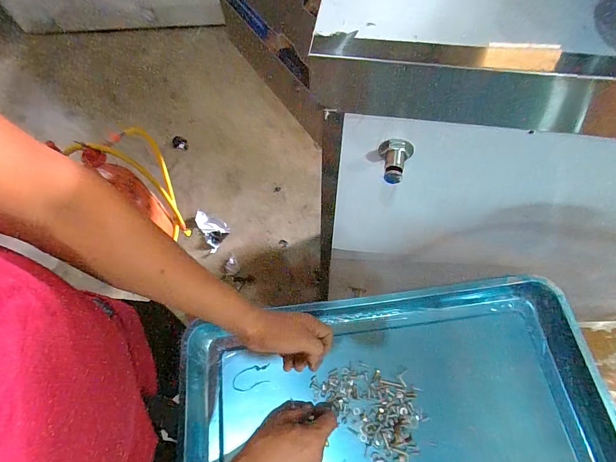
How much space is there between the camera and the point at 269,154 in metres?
1.755

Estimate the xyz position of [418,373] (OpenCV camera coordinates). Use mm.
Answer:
(173, 222, 531)

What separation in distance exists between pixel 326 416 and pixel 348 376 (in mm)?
83

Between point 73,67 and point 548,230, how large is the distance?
99.19 inches

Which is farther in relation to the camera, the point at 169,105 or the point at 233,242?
the point at 169,105

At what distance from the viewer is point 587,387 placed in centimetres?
50.2

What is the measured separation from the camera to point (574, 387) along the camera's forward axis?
20.02 inches

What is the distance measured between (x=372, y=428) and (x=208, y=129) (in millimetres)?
1743

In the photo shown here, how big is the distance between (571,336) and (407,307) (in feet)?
0.798

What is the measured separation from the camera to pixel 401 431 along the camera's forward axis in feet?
1.606

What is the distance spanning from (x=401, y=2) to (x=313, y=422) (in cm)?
49.3

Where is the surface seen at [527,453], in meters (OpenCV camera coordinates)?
(0.318, 0.321, 0.492)

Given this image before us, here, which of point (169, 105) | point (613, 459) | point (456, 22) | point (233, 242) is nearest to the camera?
point (456, 22)

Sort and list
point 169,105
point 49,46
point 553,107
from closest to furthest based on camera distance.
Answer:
point 553,107 → point 169,105 → point 49,46

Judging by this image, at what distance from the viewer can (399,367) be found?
53.2cm

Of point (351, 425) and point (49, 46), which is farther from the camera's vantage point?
point (49, 46)

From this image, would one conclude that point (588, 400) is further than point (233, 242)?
No

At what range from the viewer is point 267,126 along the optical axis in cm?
177.4

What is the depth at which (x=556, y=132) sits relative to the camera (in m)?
0.301

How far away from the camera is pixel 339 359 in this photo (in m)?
0.540

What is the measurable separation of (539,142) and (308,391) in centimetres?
44.5

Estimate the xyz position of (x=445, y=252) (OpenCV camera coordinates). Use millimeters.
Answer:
(224, 34, 554)

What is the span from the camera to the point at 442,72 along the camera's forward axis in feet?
0.887
